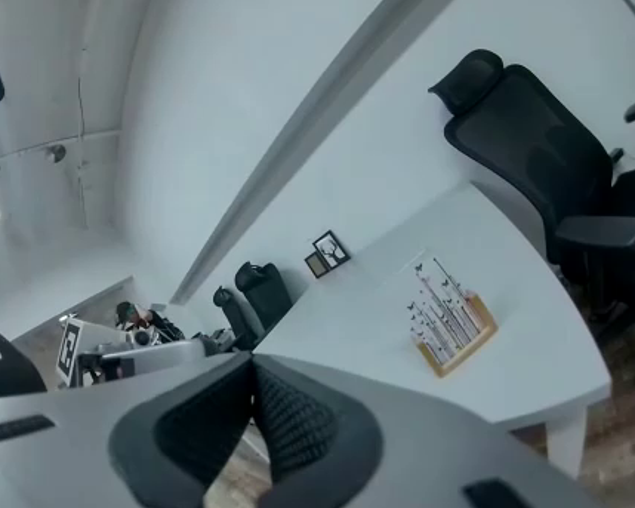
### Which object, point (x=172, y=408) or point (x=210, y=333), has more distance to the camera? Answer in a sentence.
Point (x=210, y=333) is farther.

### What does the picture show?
It is a tilted view from above a gripper, showing a white table with a wooden-edged holder of thin upright items on it, and black office chairs nearby.

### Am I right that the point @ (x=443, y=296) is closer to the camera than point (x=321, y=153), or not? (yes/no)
yes

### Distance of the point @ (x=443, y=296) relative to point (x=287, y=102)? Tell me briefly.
approx 1005 mm

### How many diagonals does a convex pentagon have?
A convex pentagon has five diagonals.

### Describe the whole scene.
This looks like an office with white walls, seen at a steep tilt. A white table holds a wooden-edged stand of slender sticks and some small framed pieces, with black office chairs around it. Dark gripper fingers are in the foreground, and a cluttered area can be seen in the background.

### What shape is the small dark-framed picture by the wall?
It is rectangular.

